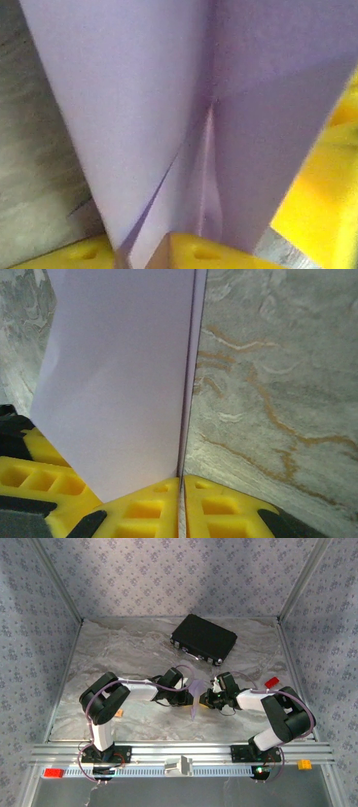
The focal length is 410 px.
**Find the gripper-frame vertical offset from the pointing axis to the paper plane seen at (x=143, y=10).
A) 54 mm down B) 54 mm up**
B)

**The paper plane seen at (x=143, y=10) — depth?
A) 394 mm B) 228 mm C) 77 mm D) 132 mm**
C)

